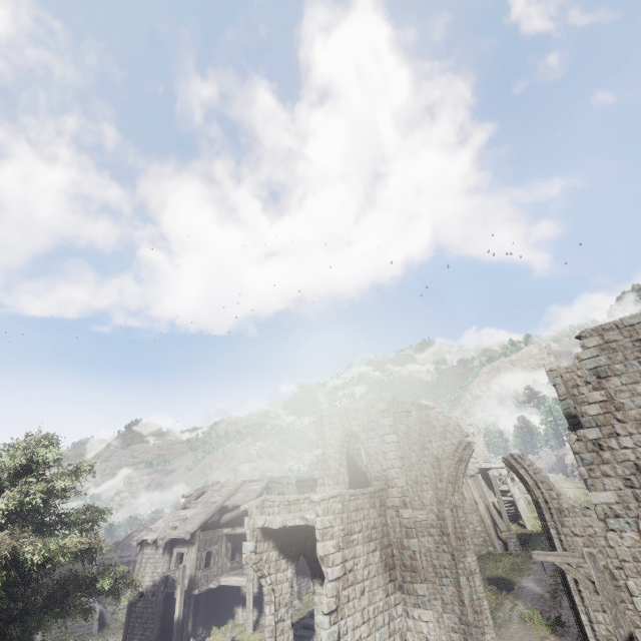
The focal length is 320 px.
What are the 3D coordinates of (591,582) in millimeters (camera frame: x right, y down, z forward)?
(6584, 6365, 7789)

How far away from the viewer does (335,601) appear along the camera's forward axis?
1175 cm

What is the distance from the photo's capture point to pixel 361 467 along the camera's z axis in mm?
22312

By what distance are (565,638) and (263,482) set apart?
1835 centimetres

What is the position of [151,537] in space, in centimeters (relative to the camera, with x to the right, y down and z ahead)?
(-1142, 1467, 2169)

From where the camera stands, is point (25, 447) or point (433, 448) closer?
point (25, 447)

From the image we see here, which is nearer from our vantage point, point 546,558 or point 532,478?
point 546,558

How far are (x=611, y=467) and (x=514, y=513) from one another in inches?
1008

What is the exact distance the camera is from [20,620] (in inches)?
427

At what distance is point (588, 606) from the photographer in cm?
1071

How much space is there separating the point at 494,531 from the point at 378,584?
1432cm

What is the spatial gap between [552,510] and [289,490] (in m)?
17.2

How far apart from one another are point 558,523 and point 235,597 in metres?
21.9

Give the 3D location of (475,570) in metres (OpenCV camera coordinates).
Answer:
(6.47, 10.45, 13.41)

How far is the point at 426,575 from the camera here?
46.4 ft

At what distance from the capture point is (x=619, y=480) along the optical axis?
11258 mm

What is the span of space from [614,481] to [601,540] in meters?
2.07

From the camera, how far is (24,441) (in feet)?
40.4

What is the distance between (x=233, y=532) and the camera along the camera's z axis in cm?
2219

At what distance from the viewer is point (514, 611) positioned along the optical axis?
14.7 metres

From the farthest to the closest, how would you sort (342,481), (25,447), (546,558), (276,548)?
(342,481), (276,548), (25,447), (546,558)

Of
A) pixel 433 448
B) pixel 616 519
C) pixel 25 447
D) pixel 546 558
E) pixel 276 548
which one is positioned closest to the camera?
pixel 546 558

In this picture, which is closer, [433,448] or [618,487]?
[618,487]
